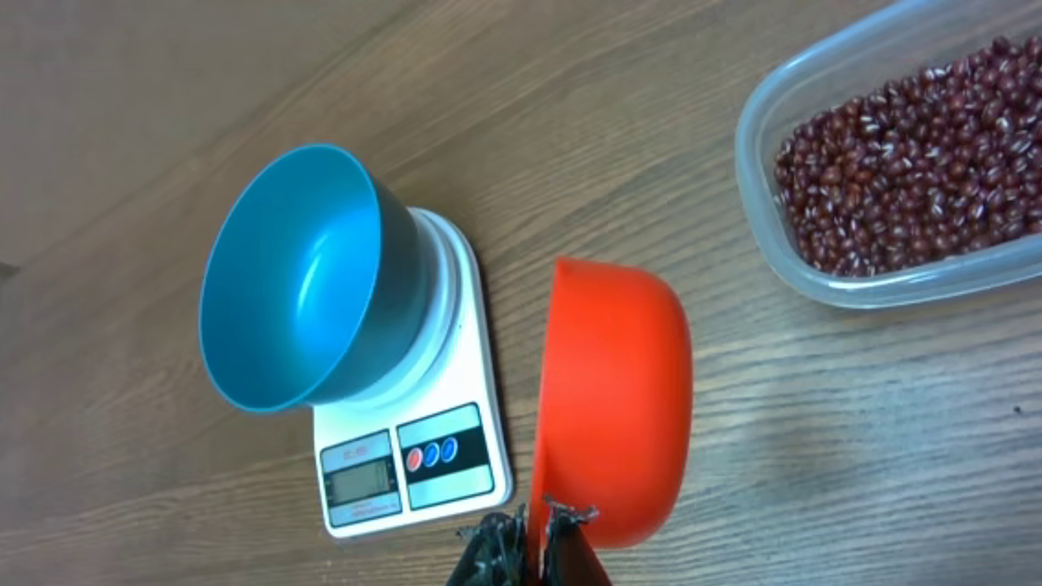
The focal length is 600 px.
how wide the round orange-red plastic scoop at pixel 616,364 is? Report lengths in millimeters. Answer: 28 mm.
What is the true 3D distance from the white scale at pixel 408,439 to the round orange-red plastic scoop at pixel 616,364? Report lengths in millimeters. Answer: 304 mm.
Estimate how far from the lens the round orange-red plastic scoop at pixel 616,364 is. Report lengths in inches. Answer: 4.1 in.
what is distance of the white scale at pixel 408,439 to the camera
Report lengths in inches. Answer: 15.1 in.
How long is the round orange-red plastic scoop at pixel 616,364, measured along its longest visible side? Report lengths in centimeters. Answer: 5.4 cm.
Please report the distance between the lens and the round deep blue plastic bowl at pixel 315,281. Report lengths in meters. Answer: 0.429 m.
